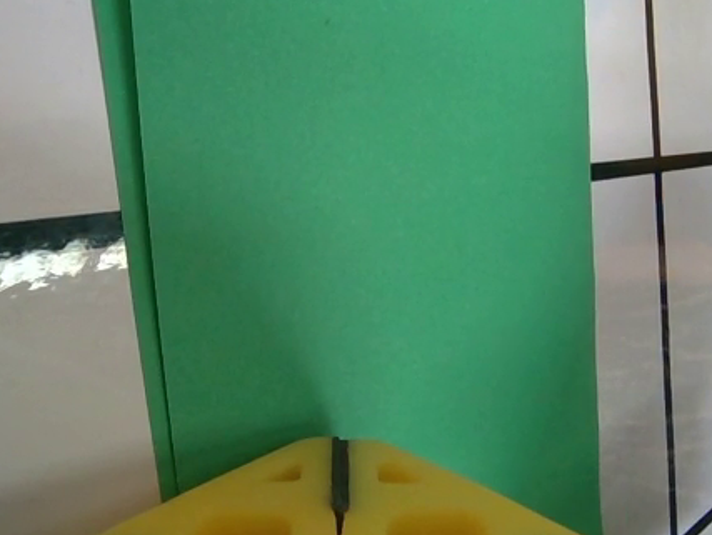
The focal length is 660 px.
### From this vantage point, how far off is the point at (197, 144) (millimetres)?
82 mm, roughly.

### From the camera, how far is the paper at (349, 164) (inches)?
Estimated at 3.9 in.

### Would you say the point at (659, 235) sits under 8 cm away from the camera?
nope

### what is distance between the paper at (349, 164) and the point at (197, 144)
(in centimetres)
Around 2.5 cm, point to point.

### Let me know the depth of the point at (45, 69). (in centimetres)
It's 7.0 cm away.

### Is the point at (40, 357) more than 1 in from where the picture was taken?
yep

